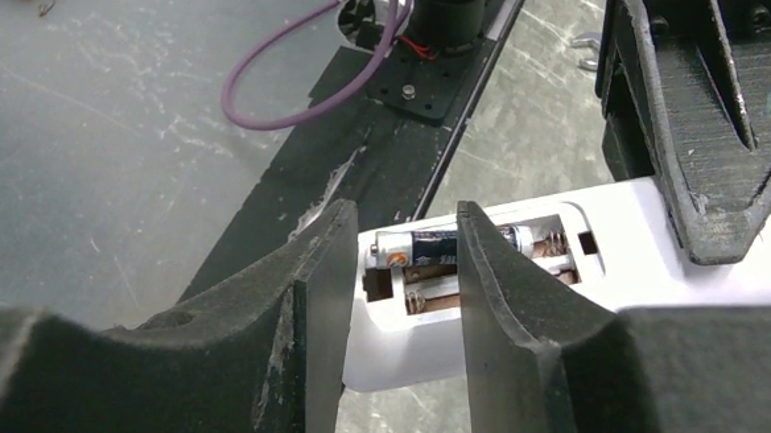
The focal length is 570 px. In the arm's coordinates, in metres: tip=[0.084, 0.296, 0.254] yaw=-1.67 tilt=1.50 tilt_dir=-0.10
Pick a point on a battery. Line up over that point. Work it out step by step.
Battery: pixel (417, 248)
Spot straight below the gripper: (403, 223)
Offset right in the picture ≈ 0.004 m
Offset up in the picture ≈ -0.007 m
Picture right, in the arm's axes = (cos(yaw), sin(yaw)) = (cos(-1.67), sin(-1.67)) = (-0.099, -0.995)
Picture up, in the arm's axes = (-sin(yaw), cos(yaw)) = (0.995, -0.099)
Move = offset right × picture right + offset up × picture up = 0.004 × (-0.099, -0.995) + (-0.007) × (0.995, -0.099) = (-0.007, -0.003) m
Target = tip + move = (0.084, 0.296) + (-0.007, -0.003) = (0.077, 0.293) m
Distance to move = √((-0.007)² + (-0.003)²) = 0.008 m
Lined up before moving (within 0.02 m)? 0.008 < 0.02, so yes
